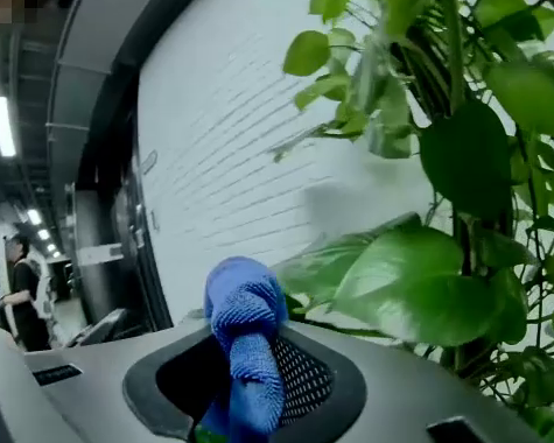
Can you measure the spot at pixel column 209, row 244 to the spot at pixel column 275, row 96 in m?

Best guess: 0.80 m.

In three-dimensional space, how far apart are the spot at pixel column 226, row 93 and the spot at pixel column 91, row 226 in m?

2.93 m

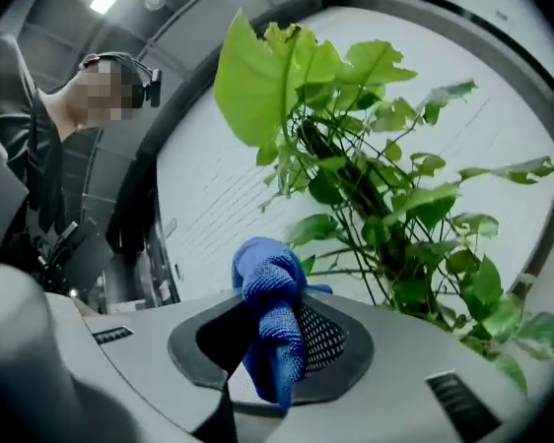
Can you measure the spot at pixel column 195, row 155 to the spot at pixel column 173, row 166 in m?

Best guess: 0.49 m.

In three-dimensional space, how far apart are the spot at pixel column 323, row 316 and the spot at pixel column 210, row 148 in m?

1.55 m

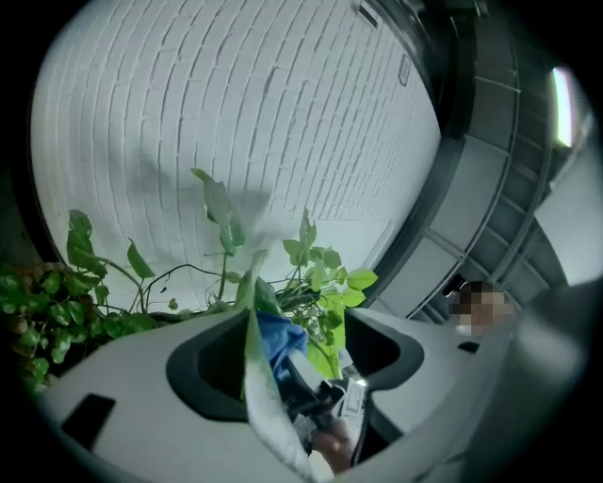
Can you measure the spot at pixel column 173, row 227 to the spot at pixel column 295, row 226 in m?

Best guess: 0.62 m.

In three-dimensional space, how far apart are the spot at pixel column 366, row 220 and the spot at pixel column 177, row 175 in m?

1.34 m

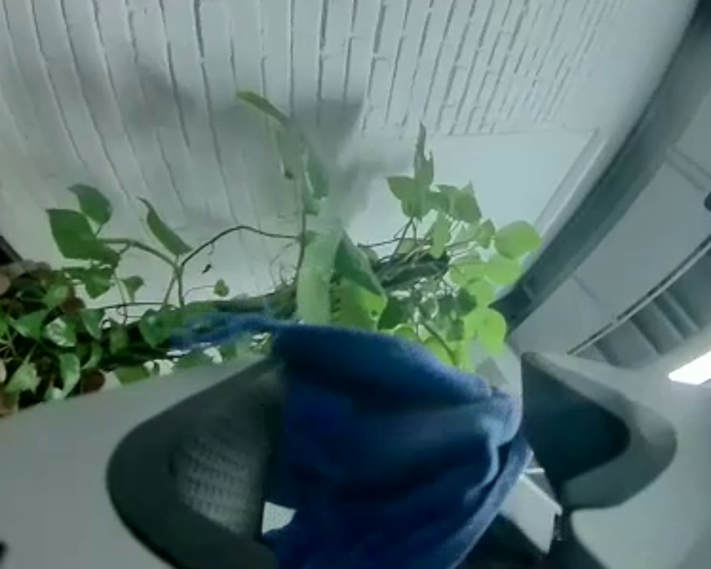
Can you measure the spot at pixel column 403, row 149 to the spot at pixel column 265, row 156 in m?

Best guess: 0.44 m.

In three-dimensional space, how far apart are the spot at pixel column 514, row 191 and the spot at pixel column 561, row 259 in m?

1.64 m

